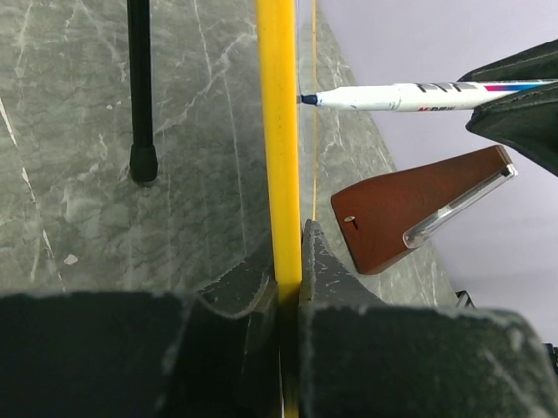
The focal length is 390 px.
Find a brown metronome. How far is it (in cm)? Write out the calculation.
Position in the image: (387, 212)
Endpoints: (344, 237), (513, 167)
Size in pixels = sqrt((513 - 344)**2 + (237 - 167)**2) = 183 px
Real size ~ 20.0 cm
Depth = focal length * real size / size in pixels = 390 * 20.0 / 183 = 42.6 cm
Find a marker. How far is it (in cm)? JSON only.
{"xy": [446, 96], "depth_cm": 13.7}
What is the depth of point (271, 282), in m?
0.087
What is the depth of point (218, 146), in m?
0.366
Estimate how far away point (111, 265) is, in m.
0.241
